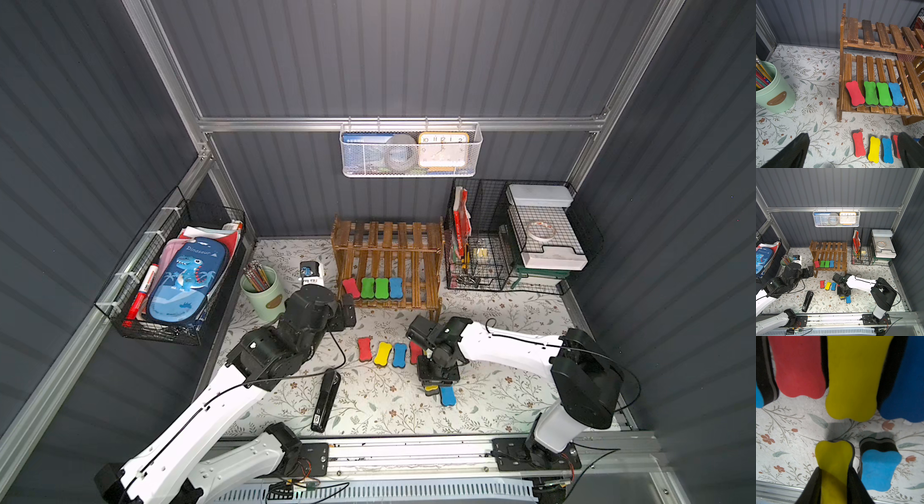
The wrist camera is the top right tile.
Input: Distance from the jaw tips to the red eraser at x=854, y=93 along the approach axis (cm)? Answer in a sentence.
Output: The fingertips would come level with the red eraser at x=854, y=93 after a forward move of 15.8 centimetres.
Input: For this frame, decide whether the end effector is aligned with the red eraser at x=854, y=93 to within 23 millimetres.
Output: No
